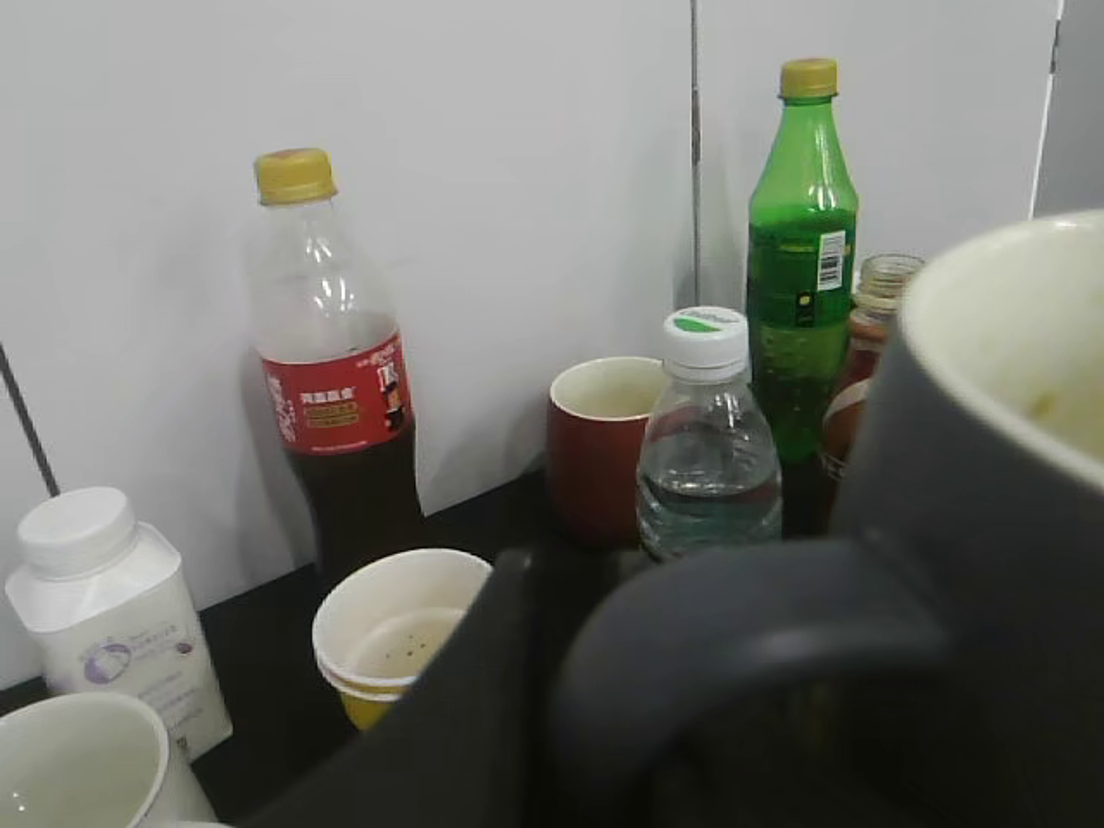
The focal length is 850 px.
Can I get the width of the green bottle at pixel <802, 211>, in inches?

2.2 inches

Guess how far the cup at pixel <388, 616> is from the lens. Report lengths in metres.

I'd estimate 0.340 metres.

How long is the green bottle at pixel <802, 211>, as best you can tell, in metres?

It's about 0.229 metres long.

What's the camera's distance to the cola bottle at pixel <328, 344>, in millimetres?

Depth: 351 millimetres.

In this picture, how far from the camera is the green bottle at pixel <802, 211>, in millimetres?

Its depth is about 469 millimetres.

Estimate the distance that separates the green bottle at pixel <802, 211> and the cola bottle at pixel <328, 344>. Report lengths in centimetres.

~27.1 centimetres

